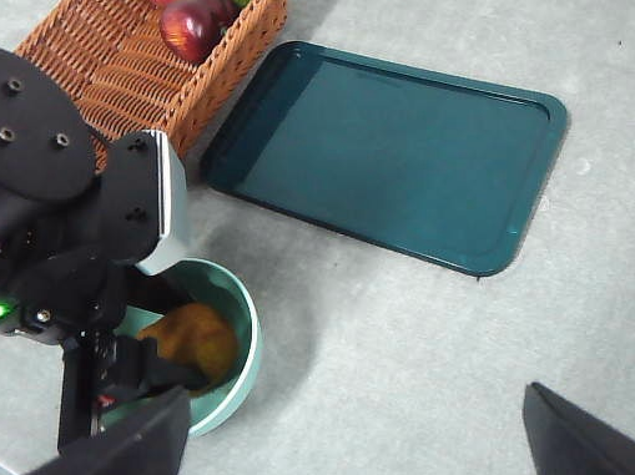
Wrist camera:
Q1. Range to the yellowish fruit (centimetres)? Digits only.
A1. 35.1

Q2. tcp to the dark teal tray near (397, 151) along the approach axis, how far
[centimetres] Digits only.
A2. 34.3

Q3. what sideways move puts the gripper in line with the dark teal tray (centimetres)? Digits only. Count right as positive.
A3. 3.2

Q4. Which direction, left or right, aligns the end effector with the yellowish fruit?
A4. left

